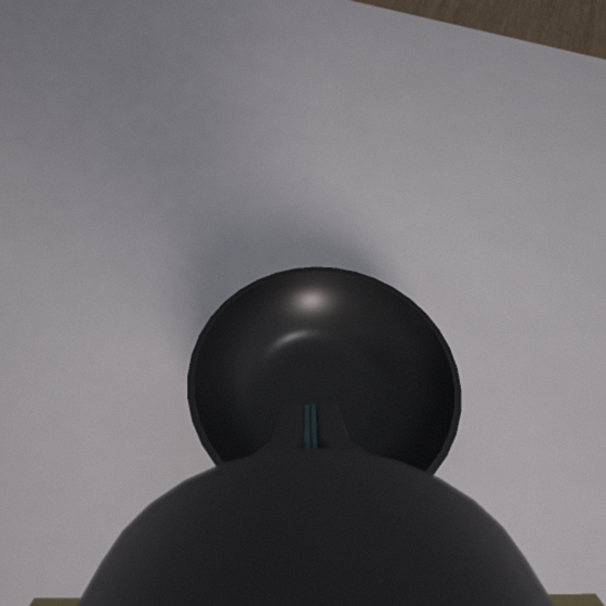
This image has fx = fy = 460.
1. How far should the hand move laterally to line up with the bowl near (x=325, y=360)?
The arm's lateral step to align the jaws with the bowl near (x=325, y=360) is 0.008 m to the right.
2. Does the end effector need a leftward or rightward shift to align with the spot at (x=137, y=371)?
Relative to the end effector, the spot at (x=137, y=371) falls on the left.
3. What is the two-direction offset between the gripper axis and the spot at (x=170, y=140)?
Centering the claw on the spot at (x=170, y=140) means moving it 0.100 m to the left and 0.115 m up.
